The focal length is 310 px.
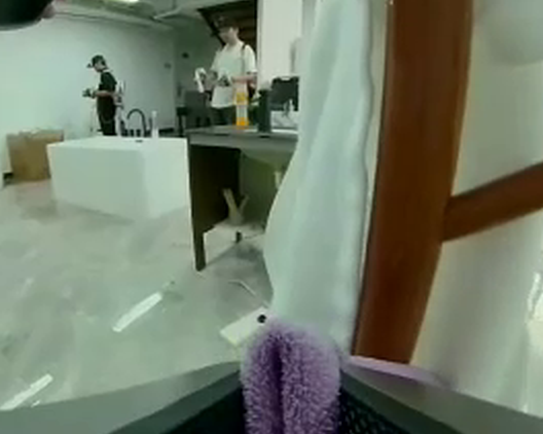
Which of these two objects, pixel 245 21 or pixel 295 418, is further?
pixel 245 21

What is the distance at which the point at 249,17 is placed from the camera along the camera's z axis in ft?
14.210

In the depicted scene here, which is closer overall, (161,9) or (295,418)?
(295,418)

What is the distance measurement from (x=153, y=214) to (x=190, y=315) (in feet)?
4.192

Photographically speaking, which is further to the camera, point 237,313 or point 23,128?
point 23,128

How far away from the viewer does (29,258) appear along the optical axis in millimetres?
1735

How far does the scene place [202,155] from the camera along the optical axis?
5.040 feet

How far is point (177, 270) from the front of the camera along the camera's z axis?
5.400ft

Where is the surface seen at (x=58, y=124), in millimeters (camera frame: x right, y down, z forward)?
(-3166, -1350, 4058)

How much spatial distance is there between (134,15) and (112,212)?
3.783 meters

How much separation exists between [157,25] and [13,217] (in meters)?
4.056

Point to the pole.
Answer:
[414,27]

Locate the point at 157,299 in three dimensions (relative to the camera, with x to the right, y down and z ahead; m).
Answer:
(-0.539, 0.386, 1.405)

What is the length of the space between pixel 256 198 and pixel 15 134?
154.44 inches

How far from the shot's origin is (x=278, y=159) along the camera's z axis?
1.348 meters

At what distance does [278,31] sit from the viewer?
416.4 cm

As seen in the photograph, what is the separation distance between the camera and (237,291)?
1.470 metres

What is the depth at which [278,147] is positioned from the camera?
47.67 inches
